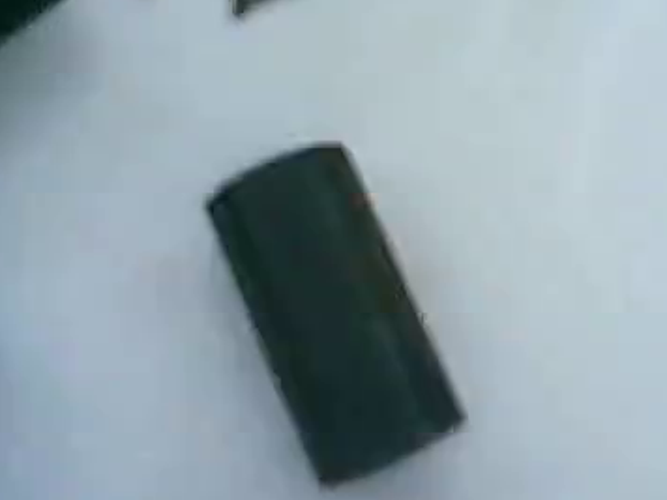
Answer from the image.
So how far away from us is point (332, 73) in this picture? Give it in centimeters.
Around 24.1 centimeters.

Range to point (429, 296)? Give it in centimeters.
Around 25.0 centimeters.

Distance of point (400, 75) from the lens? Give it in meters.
Around 0.237 meters.

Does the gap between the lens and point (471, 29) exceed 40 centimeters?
No.

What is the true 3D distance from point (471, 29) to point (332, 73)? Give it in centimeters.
Around 4.1 centimeters.

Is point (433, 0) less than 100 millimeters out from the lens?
No.

